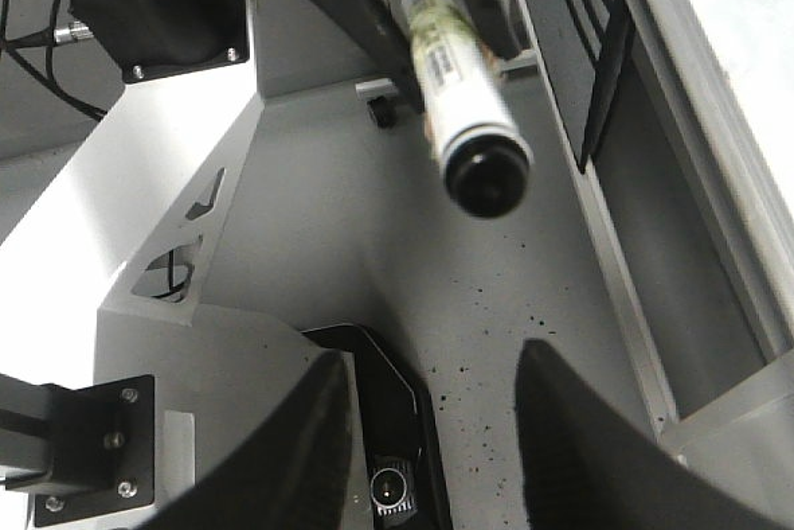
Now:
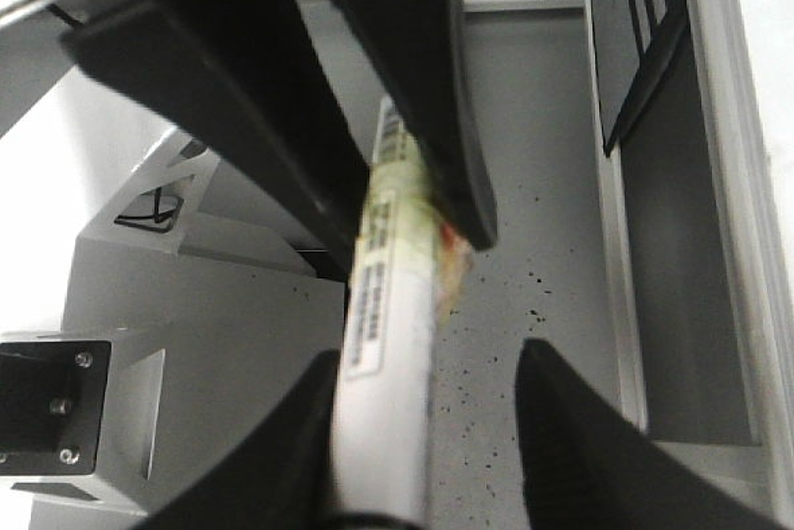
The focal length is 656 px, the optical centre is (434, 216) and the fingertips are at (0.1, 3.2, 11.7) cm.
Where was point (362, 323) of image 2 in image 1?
[438, 70]
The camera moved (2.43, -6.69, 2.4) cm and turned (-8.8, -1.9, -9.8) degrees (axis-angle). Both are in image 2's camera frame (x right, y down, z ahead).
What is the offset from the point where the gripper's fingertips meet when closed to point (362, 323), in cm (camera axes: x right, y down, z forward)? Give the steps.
In image 1: (438, 70)
Lens distortion: small
Without the rotation = (438, 70) rotated by (8.8, 1.9, 9.8) degrees = (495, -35)
Shift in y = -35 - 323 = -358 px
Pixels from centre = -35 - 216 = -251 px
Depth = (focal length * move down - pixels from centre * move ahead) / shift = (656 * (-6.69) - (-251) * 2.4) / (-358) = (-4388.64 - (-602.4)) / (-358) = -3786.24 / (-358) = 10.6 cm
Right of the camera = (x - centre x) * depth / focal length = (362 - 434) * 10.6 / 656 = -1.2 cm
Down from the camera = (y - centre y) * depth / focal length = (323 - 216) * 10.6 / 656 = 1.7 cm
From the fingertips = (right, down, depth) - fingertips = (-1.2, 1.7, 10.6) - (0.1, 3.2, 11.7) = (-1.3, -1.5, -1.1) cm
Between the fingers? maybe
